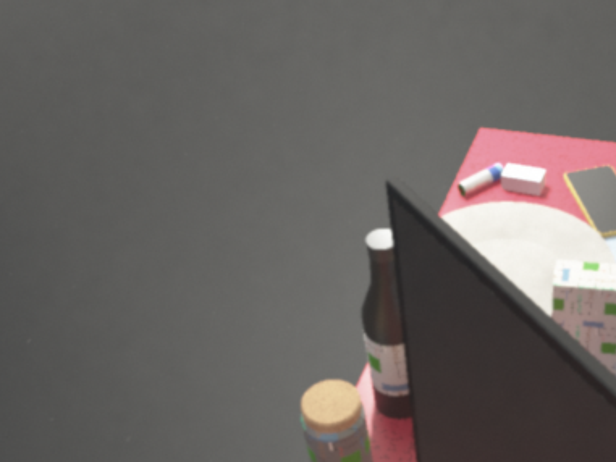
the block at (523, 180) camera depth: 50.4 in
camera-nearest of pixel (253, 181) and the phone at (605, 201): the phone at (605, 201)
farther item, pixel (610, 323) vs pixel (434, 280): pixel (610, 323)
